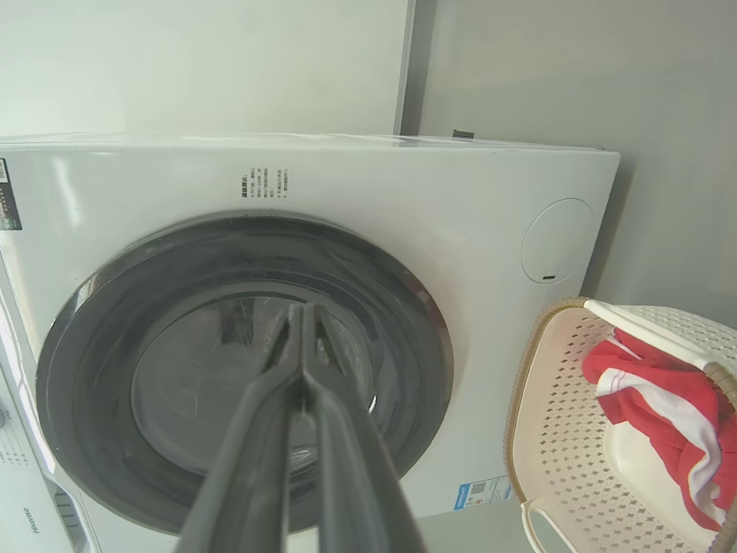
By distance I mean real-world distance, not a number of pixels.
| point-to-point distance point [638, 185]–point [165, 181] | 0.57 m |
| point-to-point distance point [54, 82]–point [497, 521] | 1.32 m |
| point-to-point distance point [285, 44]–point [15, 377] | 0.88 m |
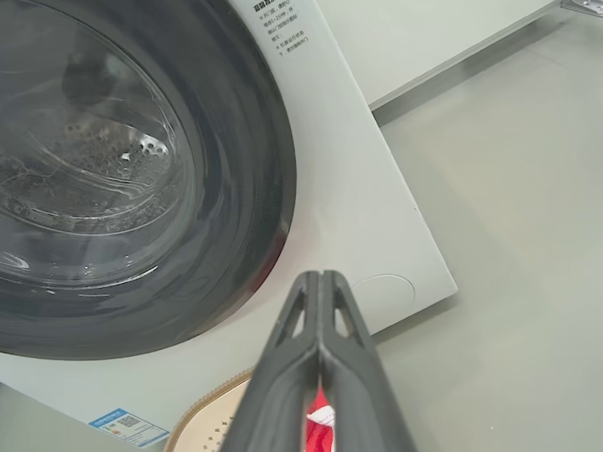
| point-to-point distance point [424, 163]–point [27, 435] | 1.20 m |
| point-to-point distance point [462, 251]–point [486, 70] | 0.67 m |
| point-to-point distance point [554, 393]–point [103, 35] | 0.60 m |
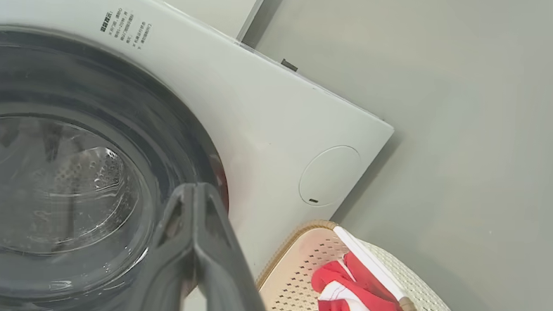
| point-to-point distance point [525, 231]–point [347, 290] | 0.21 m |
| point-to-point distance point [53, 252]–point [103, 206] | 0.11 m |
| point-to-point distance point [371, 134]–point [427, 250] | 0.19 m |
